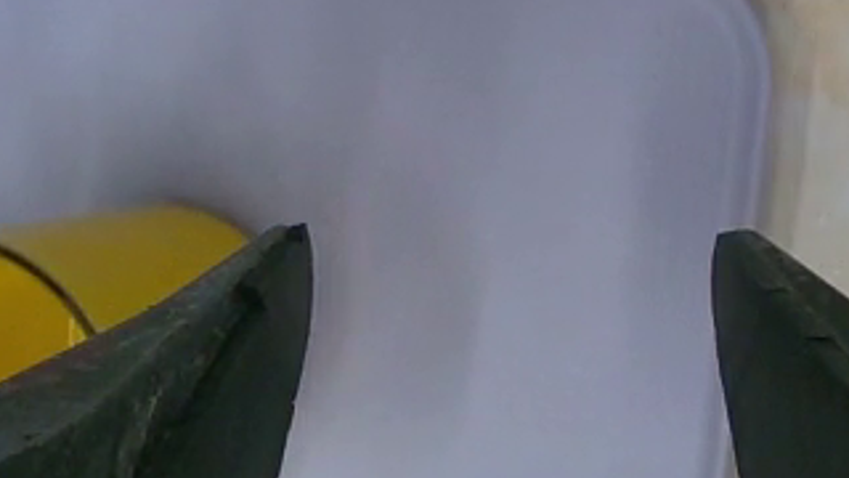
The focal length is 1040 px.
fingertip distance (the tray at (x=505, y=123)) ... 14.1 cm
